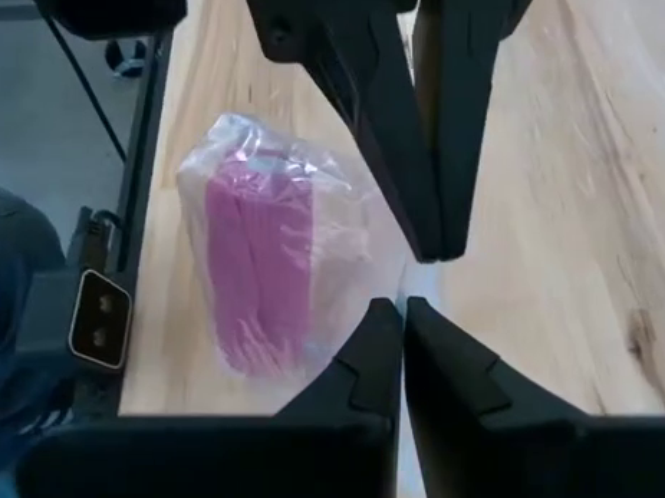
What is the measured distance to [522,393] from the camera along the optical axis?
62 mm

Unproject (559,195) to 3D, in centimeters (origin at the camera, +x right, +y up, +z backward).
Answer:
(14.4, 3.4, -28.8)

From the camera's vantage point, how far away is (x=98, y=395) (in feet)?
0.836

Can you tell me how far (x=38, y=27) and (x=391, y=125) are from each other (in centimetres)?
183.8

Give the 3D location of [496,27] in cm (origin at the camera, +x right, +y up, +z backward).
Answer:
(3.5, 4.7, -9.7)

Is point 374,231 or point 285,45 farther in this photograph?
point 374,231

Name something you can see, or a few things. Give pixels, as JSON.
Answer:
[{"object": "bandage", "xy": [262, 261]}]

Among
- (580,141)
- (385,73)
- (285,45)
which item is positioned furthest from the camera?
(580,141)

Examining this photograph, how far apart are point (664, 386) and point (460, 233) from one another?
214 millimetres

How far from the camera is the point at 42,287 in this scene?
0.750 feet

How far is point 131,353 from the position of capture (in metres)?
0.265

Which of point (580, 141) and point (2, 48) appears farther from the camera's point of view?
point (2, 48)

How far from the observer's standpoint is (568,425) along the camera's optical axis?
3.7 cm

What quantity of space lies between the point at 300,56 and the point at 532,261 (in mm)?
197

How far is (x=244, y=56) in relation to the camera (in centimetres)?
36.3

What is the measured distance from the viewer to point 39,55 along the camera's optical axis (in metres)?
1.471

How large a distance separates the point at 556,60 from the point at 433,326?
331mm

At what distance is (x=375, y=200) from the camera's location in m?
0.297
